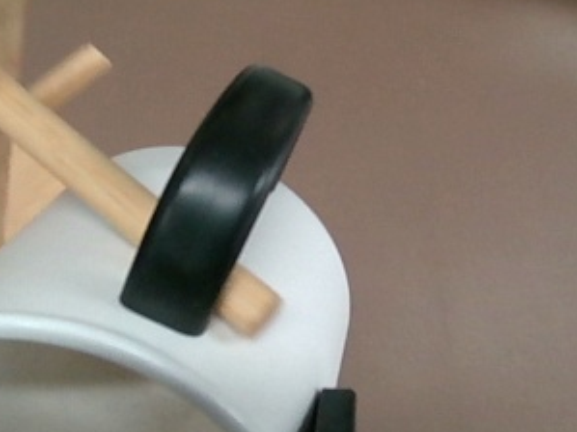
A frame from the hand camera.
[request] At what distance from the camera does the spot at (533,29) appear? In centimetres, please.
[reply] 63 cm
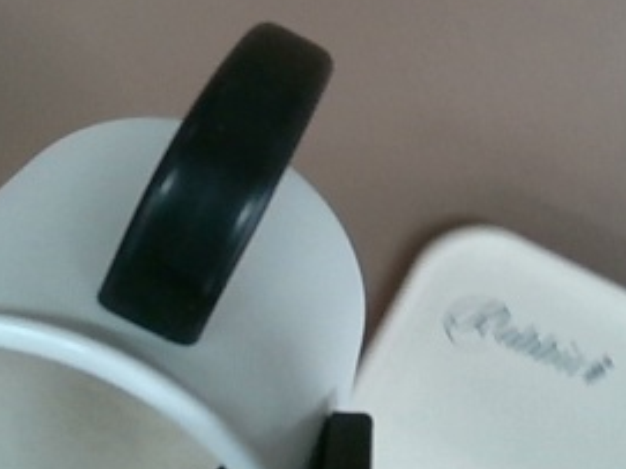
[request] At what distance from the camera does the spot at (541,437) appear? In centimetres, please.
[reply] 45 cm
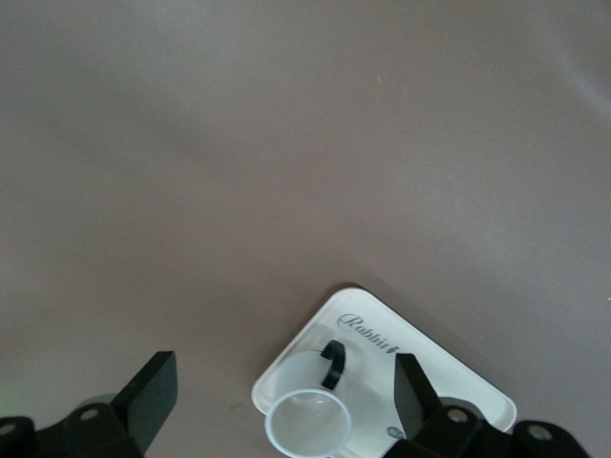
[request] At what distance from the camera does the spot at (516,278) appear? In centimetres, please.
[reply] 45 cm
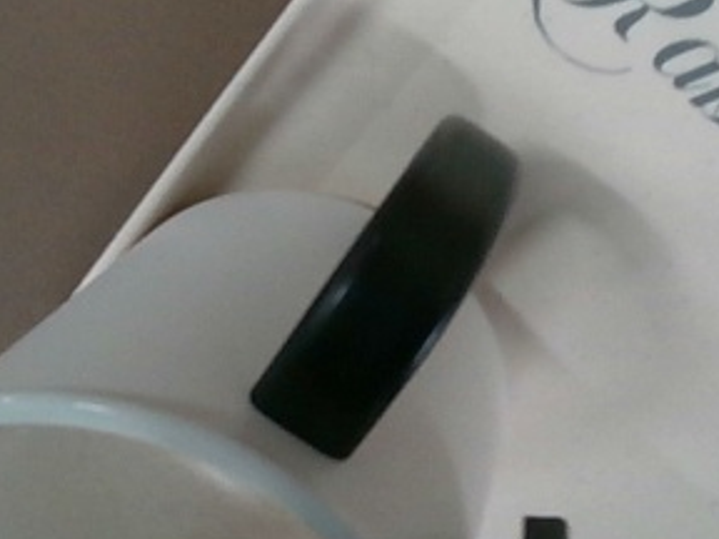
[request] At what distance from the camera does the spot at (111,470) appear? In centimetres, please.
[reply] 19 cm
